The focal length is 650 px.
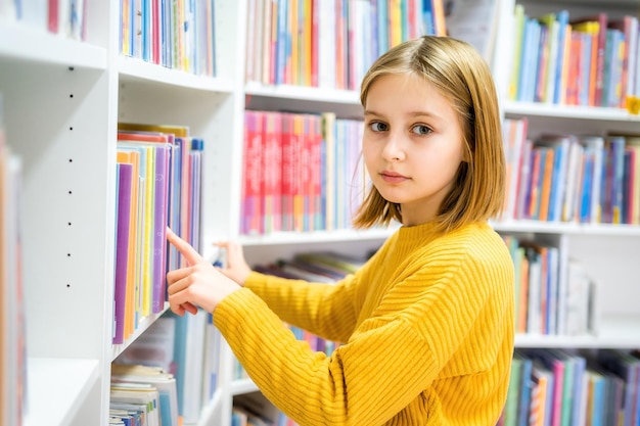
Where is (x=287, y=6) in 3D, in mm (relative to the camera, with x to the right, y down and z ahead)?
(-78, -500, 1586)

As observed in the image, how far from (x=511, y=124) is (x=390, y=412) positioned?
114cm

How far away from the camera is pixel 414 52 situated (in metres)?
1.08

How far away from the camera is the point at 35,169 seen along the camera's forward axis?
0.76m

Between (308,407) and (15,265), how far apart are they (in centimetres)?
54

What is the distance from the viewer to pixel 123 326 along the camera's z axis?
2.82ft

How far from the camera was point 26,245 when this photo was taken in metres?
0.77

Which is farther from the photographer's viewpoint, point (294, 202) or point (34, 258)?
point (294, 202)

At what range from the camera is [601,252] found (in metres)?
2.25

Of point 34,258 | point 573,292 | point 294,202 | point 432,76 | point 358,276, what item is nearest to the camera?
point 34,258

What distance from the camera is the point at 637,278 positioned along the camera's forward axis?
2.27m

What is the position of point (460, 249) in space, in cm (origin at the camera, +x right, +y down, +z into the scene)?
(21, 6, 100)

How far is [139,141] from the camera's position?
1.02 metres

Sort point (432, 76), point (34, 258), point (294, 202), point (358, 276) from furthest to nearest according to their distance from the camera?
point (294, 202) > point (358, 276) > point (432, 76) > point (34, 258)

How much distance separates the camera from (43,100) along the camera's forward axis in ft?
2.44

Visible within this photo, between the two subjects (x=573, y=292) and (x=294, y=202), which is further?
(x=573, y=292)

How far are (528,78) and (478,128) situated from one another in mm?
871

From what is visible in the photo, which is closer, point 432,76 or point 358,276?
point 432,76

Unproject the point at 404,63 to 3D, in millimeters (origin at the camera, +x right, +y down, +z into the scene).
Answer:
(138, -244, 1069)

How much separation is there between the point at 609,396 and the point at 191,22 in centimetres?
163

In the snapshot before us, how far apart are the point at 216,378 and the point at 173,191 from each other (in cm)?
62

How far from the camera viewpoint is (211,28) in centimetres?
139

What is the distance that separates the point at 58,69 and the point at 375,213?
0.75 metres
